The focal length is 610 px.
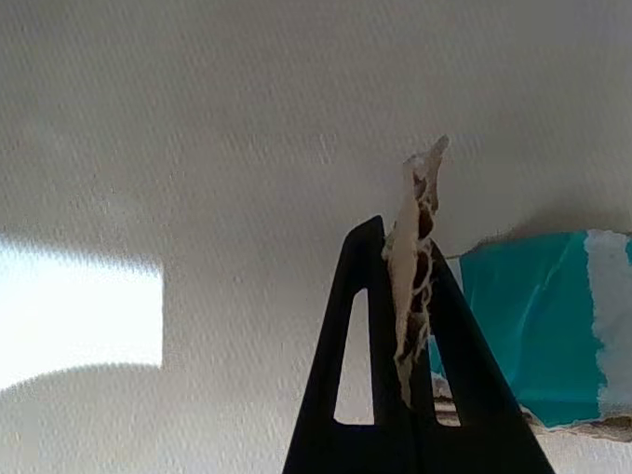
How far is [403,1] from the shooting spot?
15.7 cm

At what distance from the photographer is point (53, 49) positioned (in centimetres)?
16.1

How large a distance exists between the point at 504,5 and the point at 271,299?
9.6 cm

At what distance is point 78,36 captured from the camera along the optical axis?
161 millimetres

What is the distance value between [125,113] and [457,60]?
87 mm

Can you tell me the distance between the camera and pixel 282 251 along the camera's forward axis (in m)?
0.158

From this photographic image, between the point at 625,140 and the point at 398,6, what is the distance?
6.8 centimetres

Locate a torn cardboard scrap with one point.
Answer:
(415, 233)

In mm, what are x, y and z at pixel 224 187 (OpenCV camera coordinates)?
(-23, -13, 159)

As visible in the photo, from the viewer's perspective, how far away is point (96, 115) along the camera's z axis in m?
0.160

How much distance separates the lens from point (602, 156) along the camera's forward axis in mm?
155

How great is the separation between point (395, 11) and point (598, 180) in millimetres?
68

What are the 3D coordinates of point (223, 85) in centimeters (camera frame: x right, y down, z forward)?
(-2.4, -3.9, 15.9)

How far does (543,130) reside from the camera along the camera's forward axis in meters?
0.155

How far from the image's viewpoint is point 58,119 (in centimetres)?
16.1
